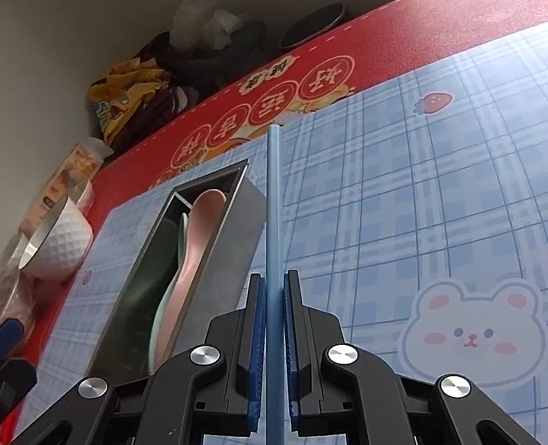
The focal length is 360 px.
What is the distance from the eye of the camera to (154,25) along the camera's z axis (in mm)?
1158

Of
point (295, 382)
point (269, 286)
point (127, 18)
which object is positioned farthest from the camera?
point (127, 18)

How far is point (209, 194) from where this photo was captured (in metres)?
0.27

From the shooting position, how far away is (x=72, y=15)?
3.139 ft

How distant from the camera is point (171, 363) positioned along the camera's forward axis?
0.08m

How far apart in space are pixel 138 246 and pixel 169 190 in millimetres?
85

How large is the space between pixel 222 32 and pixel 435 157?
0.93 meters

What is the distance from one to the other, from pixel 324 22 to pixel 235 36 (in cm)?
27.1

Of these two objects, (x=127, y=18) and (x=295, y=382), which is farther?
(x=127, y=18)

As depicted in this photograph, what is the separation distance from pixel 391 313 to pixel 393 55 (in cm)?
25.5

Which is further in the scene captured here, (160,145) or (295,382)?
(160,145)

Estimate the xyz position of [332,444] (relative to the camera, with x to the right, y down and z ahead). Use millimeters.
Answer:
(26, 101, 138)

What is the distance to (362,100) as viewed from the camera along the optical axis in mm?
289

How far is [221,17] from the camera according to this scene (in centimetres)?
91.5

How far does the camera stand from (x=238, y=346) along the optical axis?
0.09 metres

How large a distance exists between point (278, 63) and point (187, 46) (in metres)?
0.66

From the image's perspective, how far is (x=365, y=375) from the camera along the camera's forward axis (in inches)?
2.86

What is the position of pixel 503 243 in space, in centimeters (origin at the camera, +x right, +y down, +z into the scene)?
(10.8, 1.1, 14.4)

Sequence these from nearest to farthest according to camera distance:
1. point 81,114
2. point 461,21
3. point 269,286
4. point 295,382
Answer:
point 295,382 < point 269,286 < point 461,21 < point 81,114

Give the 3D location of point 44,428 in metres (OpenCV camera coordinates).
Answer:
(-0.046, 0.043, 0.053)

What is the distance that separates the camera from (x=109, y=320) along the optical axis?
0.24m

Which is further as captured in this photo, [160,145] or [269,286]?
[160,145]

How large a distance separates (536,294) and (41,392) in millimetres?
484
